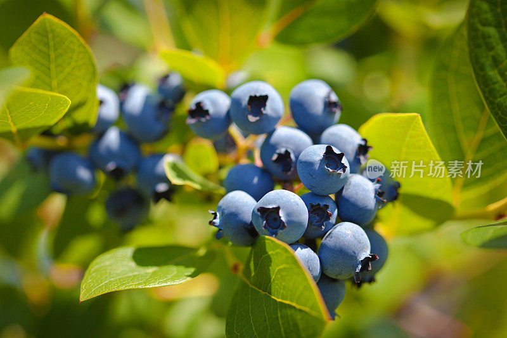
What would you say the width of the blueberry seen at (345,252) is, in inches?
around 0.6 inches
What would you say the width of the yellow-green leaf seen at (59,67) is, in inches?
around 0.8 inches
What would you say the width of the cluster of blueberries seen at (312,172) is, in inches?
around 1.9 inches
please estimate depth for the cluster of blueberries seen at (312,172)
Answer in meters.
around 0.164 meters
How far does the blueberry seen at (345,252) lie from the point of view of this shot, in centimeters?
around 16.2 centimeters
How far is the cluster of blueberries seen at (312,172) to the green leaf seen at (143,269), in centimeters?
around 5.5 centimeters
